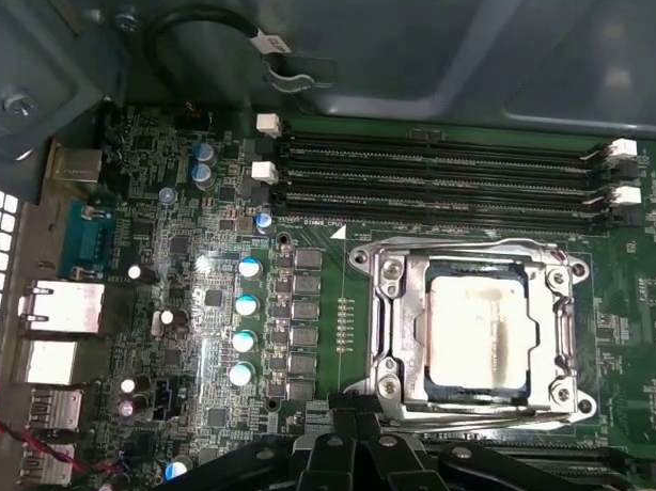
**i need the depth for the cpu at (484, 331)
Answer in m.**
0.169

**i need the depth for point (301, 172)
Answer in m.**
0.184

**i need the depth for point (293, 128)
Answer in m.**
0.187

**i need the depth for point (345, 173)
Answer in m.**
0.185

**i need the depth for point (290, 30)
Answer in m.**
0.145

**i need the depth for point (377, 61)
Answer in m.**
0.159

**point (33, 95) further from lens than point (383, 152)
Yes or no?**
No.

